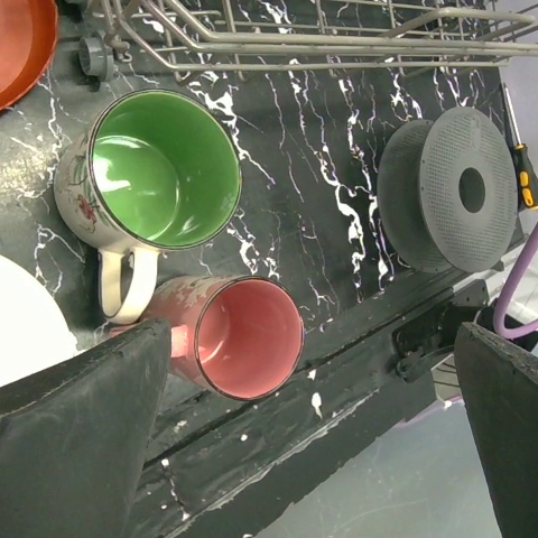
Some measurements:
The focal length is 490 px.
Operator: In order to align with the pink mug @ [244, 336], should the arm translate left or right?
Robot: left
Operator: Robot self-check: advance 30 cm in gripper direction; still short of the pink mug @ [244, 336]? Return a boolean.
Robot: False
